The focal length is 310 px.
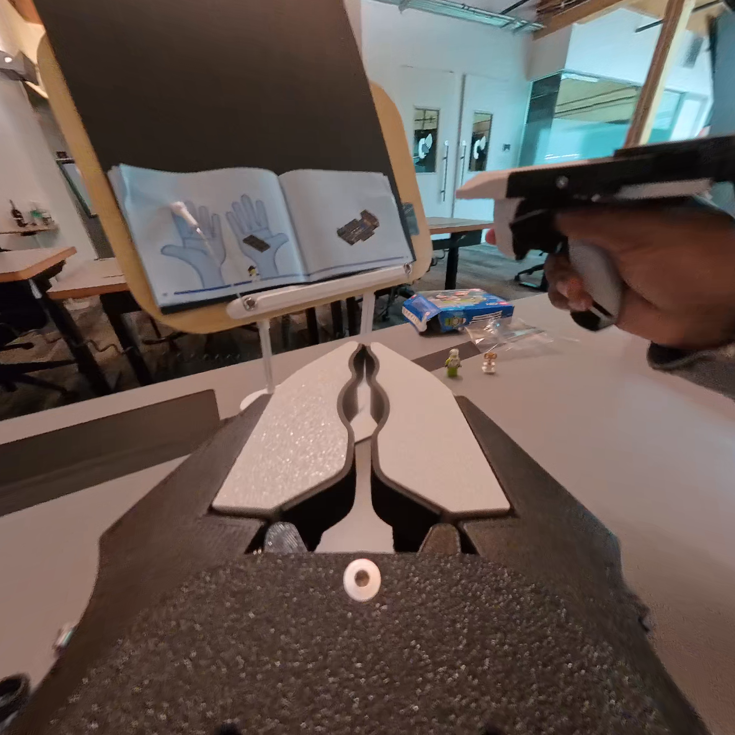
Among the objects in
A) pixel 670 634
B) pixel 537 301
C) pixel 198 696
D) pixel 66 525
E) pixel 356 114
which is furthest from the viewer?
pixel 537 301

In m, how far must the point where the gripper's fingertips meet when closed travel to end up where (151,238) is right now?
0.214

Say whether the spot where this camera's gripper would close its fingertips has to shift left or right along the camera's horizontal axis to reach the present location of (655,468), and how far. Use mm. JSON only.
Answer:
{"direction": "right", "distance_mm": 292}

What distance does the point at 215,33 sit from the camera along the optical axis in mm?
269

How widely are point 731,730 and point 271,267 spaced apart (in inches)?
16.22

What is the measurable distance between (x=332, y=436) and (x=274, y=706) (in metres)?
0.049

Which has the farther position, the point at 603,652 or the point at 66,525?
the point at 66,525

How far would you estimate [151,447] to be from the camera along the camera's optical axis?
1.181ft

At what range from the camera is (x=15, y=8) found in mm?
2967

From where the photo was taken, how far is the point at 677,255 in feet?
0.543

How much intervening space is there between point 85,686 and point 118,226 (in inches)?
11.25

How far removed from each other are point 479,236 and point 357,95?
6.558ft

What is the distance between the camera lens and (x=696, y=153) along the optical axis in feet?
0.471

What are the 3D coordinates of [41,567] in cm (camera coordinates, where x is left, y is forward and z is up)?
(25.9, 24.5, -15.9)

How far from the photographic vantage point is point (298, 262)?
0.299 metres

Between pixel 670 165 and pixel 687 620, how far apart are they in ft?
0.904

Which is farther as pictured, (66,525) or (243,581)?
(66,525)

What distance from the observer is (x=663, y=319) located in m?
0.189

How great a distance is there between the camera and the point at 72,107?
0.218 metres

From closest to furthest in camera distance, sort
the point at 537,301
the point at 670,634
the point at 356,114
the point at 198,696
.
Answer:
the point at 198,696
the point at 670,634
the point at 356,114
the point at 537,301

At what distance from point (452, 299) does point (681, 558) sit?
0.513 meters

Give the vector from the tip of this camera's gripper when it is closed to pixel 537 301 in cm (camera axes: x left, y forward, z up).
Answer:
(-44.3, 65.6, 16.1)

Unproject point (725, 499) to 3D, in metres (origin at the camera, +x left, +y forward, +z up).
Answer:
(-0.322, 0.277, -0.119)

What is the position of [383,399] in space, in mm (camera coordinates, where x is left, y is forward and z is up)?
(-5, 94, -10)

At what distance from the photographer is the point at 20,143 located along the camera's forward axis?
2.928 meters

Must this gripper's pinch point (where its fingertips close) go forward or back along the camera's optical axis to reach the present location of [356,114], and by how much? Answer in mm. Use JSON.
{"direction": "forward", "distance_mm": 204}

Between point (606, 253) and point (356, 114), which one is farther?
point (356, 114)
